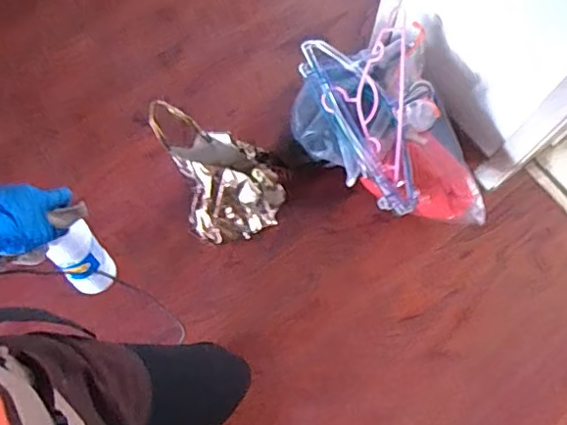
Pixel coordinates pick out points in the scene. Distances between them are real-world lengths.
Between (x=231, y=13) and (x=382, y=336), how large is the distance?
3.512 ft

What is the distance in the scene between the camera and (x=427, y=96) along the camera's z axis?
1291mm

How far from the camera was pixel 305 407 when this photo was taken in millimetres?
1396

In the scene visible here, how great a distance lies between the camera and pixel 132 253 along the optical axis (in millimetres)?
1500

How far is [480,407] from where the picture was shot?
1374 mm

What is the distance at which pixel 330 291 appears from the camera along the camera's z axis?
4.822ft

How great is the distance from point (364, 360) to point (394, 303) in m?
0.169

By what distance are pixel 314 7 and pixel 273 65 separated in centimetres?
24.8

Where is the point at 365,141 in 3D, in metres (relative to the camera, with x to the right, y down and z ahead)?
(0.191, -0.165, 1.289)

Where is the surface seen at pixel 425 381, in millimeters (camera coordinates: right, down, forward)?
(360, 428, 1400)

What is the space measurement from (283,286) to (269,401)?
29.0 centimetres

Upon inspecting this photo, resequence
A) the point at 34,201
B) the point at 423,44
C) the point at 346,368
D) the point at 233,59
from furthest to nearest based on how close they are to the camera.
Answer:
the point at 233,59 → the point at 346,368 → the point at 423,44 → the point at 34,201

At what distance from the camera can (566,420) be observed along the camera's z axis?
136.8 centimetres

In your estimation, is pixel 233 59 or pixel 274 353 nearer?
pixel 274 353

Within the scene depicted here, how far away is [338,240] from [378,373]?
1.183ft

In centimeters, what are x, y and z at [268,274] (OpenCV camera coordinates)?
(-3.9, 16.6, 148.6)

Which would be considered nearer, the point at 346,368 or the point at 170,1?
the point at 346,368

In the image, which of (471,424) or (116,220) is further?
(116,220)

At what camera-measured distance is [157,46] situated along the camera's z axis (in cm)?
172.4

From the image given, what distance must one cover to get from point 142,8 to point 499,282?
1.331 m

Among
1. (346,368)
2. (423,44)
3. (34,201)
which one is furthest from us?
(346,368)

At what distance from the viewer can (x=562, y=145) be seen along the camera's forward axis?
1566 mm

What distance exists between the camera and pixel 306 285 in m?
1.476
